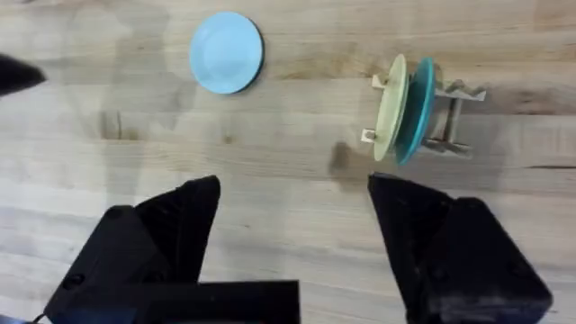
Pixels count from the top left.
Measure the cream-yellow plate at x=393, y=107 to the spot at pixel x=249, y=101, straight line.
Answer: About 8.8 inches.
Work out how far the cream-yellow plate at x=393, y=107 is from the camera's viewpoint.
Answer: About 12.4 inches.
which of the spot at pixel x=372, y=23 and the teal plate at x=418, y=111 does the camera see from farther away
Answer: The spot at pixel x=372, y=23.
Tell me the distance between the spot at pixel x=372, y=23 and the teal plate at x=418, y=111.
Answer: About 6.6 inches.
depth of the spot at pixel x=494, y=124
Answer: About 14.9 inches.
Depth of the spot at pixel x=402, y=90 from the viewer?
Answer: About 11.7 inches.
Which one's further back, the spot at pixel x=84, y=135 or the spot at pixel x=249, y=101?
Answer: The spot at pixel x=84, y=135.
